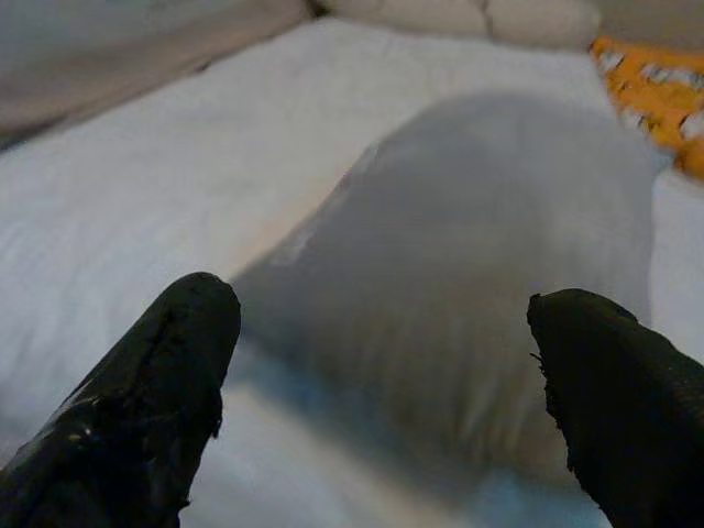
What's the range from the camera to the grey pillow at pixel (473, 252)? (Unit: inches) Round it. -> Depth: 9 inches.
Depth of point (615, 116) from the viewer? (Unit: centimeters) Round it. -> I'd say 75 centimeters.
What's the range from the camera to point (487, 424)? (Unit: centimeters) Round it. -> 20 centimeters from the camera.
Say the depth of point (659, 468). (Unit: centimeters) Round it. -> The camera is 6 centimeters from point (659, 468).
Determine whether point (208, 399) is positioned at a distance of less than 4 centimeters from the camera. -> Nope.
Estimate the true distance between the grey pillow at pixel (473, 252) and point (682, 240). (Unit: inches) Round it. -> Best guess: 15 inches.
